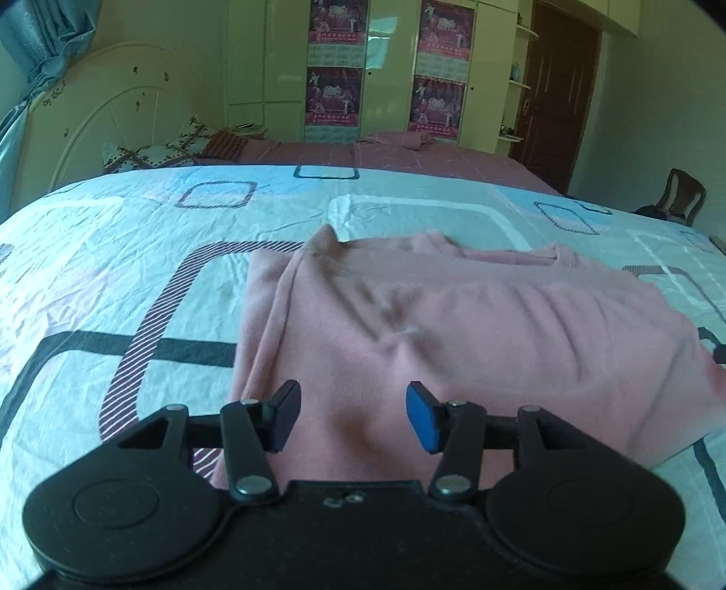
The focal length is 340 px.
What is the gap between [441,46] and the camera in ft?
5.888

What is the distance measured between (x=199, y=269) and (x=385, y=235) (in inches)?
7.89

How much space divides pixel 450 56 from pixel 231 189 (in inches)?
90.60

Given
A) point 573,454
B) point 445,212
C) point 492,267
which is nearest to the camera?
point 573,454

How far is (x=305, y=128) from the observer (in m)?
2.183

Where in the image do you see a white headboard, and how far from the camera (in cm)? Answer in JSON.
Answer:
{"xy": [105, 136], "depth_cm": 83.1}

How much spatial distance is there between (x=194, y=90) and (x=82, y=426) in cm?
199.5

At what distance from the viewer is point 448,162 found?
4.951 feet

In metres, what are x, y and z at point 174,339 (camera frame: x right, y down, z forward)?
(-0.133, 0.023, 0.224)

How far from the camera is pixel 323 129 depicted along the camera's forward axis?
86.45 inches

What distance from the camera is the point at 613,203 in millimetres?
2366

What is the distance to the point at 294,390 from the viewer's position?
0.135m

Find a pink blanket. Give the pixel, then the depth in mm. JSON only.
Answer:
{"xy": [386, 154], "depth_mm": 1487}

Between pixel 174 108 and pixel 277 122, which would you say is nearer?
pixel 174 108

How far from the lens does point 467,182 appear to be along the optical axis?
0.555 m

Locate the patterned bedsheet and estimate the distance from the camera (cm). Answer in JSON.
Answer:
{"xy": [136, 272], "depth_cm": 28.2}

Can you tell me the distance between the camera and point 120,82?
80.8 centimetres

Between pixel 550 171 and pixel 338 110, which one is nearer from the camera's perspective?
pixel 338 110

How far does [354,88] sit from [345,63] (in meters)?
0.206

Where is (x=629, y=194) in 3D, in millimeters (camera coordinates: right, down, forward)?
(2442, -1007, 2132)

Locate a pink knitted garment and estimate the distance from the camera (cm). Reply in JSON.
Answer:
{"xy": [454, 327], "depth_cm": 25.0}
